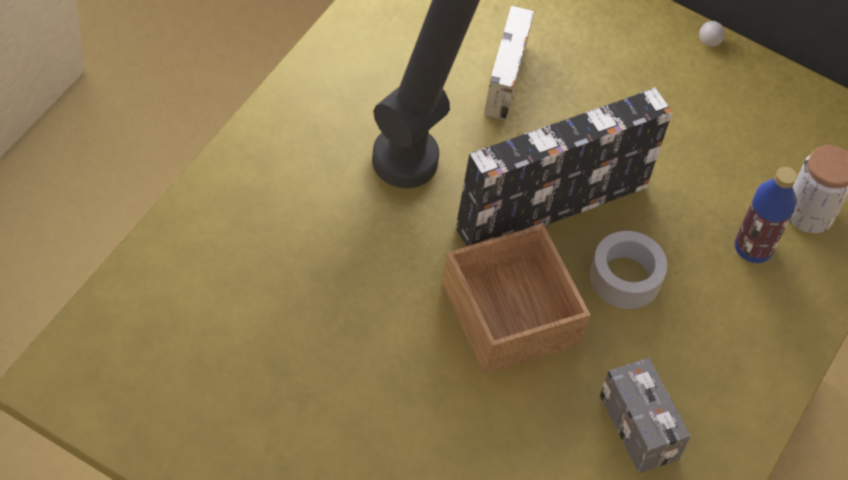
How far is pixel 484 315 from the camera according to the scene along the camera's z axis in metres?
2.546

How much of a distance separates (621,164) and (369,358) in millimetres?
497

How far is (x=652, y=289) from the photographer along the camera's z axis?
254.9 cm

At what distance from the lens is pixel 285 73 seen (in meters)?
2.774

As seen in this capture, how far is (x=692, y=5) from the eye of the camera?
116.51 inches

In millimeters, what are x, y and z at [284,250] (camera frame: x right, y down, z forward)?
(-214, 16, 2583)

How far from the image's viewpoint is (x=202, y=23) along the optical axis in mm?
3962

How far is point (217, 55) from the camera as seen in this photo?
3.913 metres

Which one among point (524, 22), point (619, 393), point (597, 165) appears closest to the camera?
point (619, 393)

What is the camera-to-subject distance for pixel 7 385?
2415 millimetres

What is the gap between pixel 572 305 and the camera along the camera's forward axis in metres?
2.504

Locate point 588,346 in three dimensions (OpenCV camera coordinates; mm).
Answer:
(248, 160, 2536)

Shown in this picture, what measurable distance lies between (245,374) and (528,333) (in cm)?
41.7

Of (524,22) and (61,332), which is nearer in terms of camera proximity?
(61,332)

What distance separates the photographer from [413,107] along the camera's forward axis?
2.518 metres

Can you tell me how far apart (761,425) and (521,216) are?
47.8 centimetres

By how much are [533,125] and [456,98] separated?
0.135 metres

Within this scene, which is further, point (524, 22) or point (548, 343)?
point (524, 22)

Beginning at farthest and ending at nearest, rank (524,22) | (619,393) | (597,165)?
1. (524,22)
2. (597,165)
3. (619,393)

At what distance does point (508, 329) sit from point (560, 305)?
89mm

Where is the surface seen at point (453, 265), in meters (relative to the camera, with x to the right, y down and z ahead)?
(0.044, 0.038, 2.493)

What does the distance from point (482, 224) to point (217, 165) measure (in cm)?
43.9
